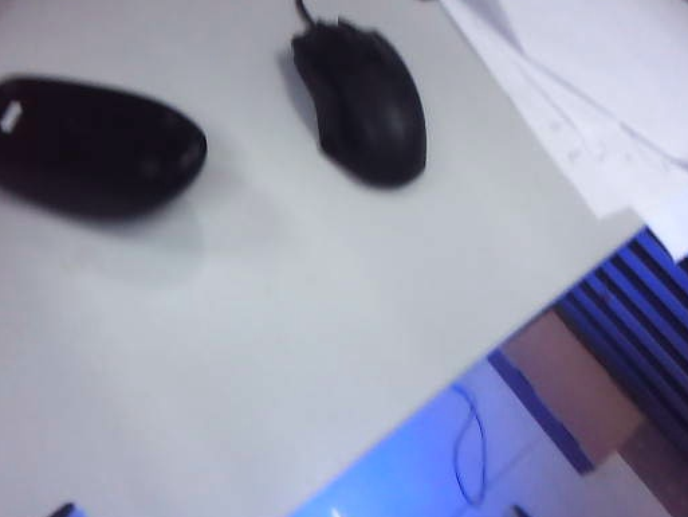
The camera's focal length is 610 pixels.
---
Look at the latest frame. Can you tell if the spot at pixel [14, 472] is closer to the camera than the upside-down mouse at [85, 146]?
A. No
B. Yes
B. Yes
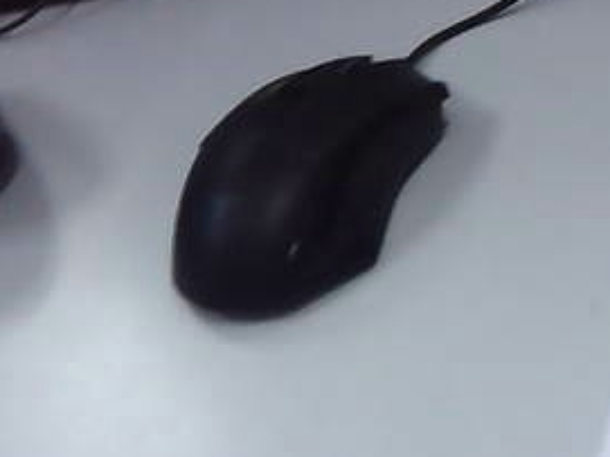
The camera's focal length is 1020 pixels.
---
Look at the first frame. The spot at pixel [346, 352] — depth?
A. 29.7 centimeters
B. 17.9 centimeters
A. 29.7 centimeters
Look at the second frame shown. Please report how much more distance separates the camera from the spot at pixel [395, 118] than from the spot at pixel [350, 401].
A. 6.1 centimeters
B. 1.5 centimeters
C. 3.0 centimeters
A. 6.1 centimeters
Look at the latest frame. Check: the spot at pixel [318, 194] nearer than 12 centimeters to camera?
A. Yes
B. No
B. No
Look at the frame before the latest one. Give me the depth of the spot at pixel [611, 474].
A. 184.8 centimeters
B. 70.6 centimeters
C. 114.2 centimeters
C. 114.2 centimeters
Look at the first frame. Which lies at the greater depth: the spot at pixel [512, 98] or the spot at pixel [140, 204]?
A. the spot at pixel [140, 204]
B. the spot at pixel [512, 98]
B. the spot at pixel [512, 98]
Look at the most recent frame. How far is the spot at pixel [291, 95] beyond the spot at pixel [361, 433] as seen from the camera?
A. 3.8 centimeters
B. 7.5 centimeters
B. 7.5 centimeters
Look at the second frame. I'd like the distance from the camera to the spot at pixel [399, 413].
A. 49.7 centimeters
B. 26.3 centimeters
B. 26.3 centimeters
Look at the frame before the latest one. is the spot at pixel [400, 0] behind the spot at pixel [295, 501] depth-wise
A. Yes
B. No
A. Yes
